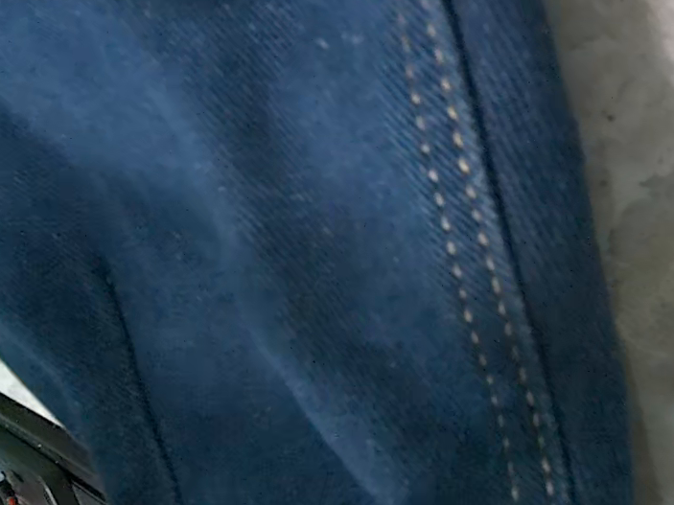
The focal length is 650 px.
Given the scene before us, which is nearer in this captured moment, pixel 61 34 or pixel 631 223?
pixel 631 223

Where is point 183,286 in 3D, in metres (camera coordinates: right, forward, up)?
(-0.029, 0.149, -0.007)

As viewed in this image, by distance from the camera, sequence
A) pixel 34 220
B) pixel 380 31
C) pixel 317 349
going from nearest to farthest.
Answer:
pixel 380 31
pixel 317 349
pixel 34 220

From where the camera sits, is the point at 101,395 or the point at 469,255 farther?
the point at 101,395

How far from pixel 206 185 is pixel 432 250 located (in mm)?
38

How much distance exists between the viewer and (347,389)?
4.45 inches

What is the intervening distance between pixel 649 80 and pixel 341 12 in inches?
1.69

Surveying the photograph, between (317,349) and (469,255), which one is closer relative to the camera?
(469,255)

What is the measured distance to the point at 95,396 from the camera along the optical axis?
0.185 metres

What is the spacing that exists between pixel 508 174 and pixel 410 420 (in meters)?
0.044

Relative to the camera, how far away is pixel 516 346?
0.298 feet

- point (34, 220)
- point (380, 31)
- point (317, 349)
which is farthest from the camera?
point (34, 220)

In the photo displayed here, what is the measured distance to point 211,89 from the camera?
10.3cm

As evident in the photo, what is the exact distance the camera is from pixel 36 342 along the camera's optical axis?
187 millimetres

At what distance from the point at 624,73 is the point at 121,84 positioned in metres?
0.081

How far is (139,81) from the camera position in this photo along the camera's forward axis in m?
0.114

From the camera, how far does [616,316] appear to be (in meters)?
0.102

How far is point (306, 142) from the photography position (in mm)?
100

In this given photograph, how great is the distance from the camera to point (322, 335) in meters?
0.112

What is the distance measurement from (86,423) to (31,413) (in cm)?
23.6

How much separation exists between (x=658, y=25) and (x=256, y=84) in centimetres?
5.7

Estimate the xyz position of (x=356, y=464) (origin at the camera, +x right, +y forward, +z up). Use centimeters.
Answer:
(0.4, 11.7, -3.5)

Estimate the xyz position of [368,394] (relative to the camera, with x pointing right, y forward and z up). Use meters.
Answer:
(0.006, 0.111, -0.022)
